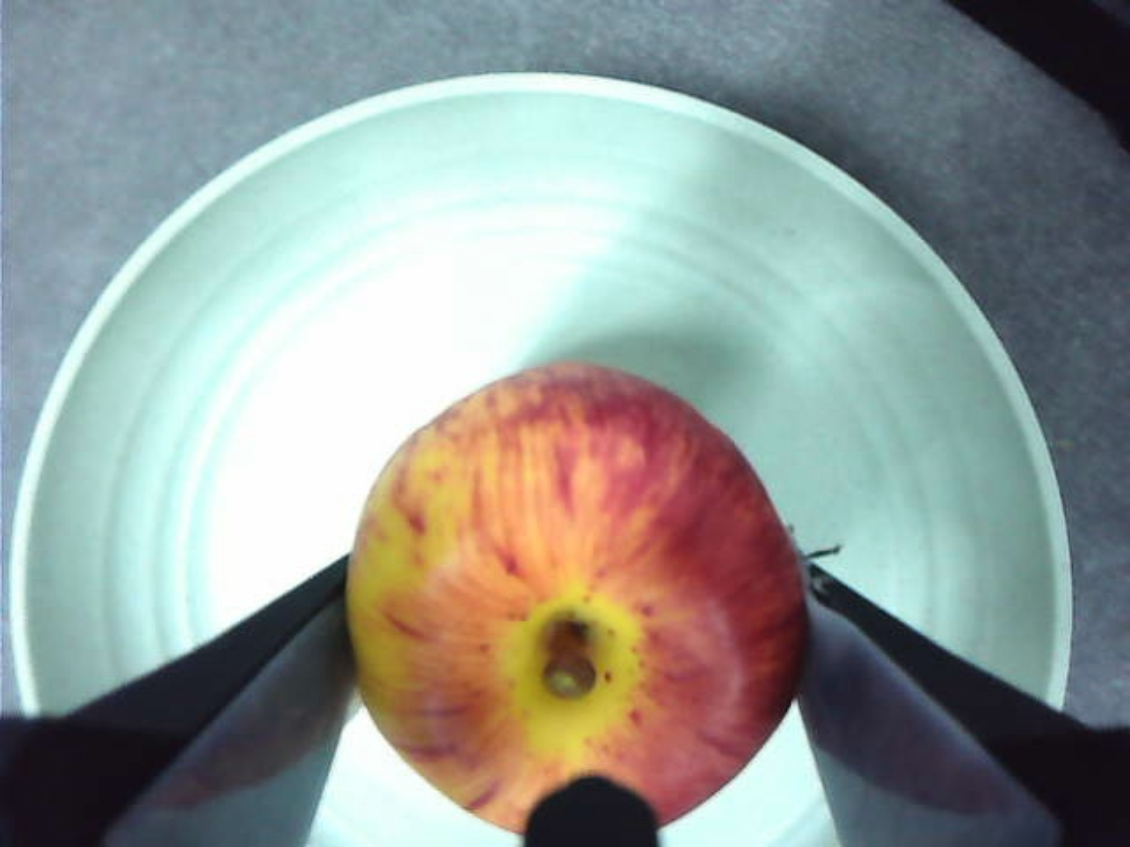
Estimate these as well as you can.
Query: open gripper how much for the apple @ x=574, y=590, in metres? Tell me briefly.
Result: To grasp the apple @ x=574, y=590, the gripper must open about 0.061 metres.
